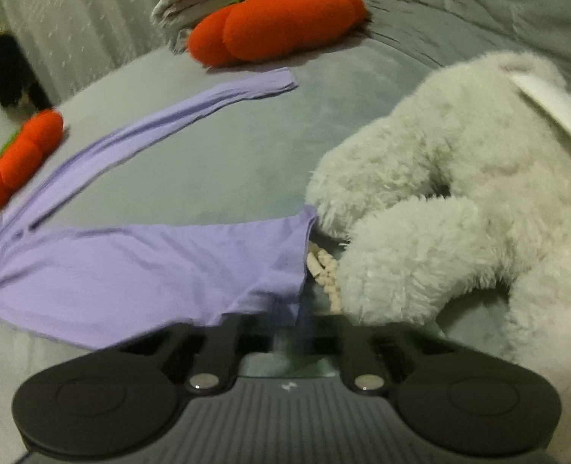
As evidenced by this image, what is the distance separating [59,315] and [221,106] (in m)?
0.33

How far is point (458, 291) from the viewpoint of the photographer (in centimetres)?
11.9

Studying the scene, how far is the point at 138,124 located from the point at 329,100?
1.028ft

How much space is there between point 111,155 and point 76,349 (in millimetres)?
303

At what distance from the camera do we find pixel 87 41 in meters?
1.53

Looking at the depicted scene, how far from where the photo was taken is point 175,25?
0.70 m

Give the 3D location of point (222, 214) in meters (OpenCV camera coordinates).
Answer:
(-0.051, -0.014, 0.224)

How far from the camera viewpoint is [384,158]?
0.534ft

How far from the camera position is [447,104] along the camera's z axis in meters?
0.14

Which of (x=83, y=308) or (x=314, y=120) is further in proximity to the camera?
(x=314, y=120)

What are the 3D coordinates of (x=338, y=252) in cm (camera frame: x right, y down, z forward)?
(3.2, 1.2, 16.8)

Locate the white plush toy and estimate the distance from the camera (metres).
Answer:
(455, 208), 0.129 metres

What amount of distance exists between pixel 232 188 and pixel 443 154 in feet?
0.56

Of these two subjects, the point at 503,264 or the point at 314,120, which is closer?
the point at 503,264

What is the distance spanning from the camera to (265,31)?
364 mm

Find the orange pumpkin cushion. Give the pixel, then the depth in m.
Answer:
(278, 23), 0.355 m

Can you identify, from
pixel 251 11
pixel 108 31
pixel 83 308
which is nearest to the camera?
pixel 83 308

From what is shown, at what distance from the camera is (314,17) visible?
35.2 centimetres

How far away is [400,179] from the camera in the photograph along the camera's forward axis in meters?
0.16
